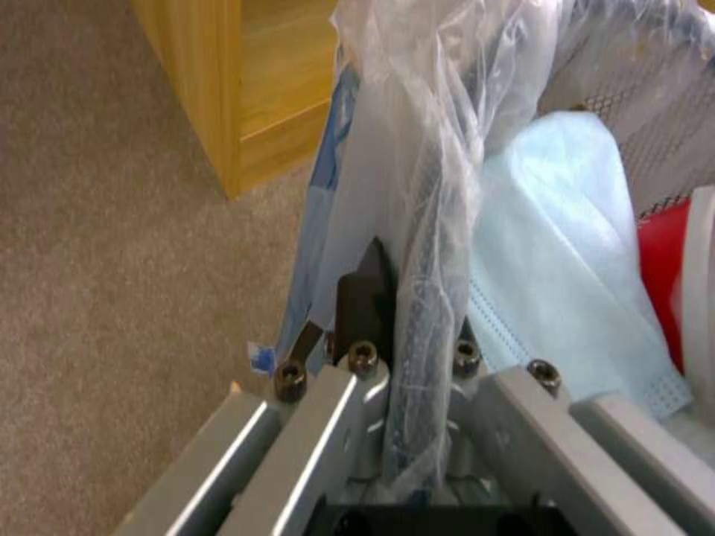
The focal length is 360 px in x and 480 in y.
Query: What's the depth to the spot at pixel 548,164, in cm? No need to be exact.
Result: 13
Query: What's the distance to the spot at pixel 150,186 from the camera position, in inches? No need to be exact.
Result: 20
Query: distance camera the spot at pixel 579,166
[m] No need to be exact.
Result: 0.13
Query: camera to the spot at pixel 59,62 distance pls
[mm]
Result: 528
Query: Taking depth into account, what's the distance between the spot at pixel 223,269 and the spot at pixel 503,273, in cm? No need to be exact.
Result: 43
